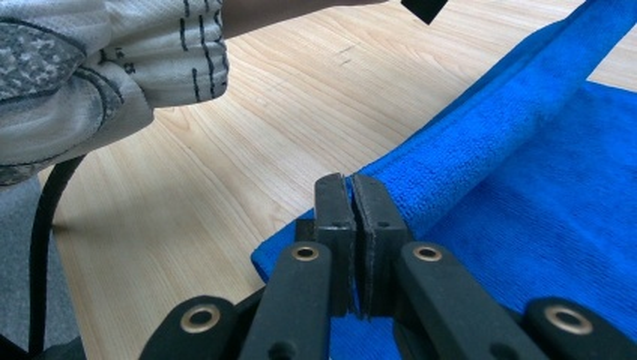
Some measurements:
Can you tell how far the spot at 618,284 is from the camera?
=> 6.3 inches
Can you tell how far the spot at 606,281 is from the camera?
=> 6.4 inches
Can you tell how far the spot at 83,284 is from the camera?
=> 8.3 inches
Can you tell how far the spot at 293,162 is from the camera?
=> 10.1 inches
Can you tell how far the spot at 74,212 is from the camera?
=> 10.0 inches
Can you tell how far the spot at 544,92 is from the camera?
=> 6.9 inches
